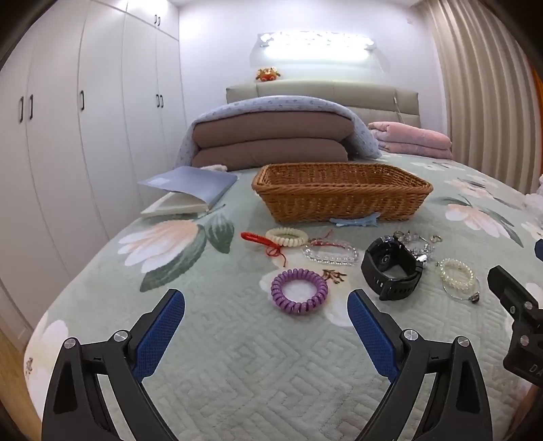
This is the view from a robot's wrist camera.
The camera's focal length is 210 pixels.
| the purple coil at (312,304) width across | 0.05 m |
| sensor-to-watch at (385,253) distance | 0.19 m |
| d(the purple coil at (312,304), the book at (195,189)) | 0.36 m |
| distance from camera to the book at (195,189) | 0.43 m |
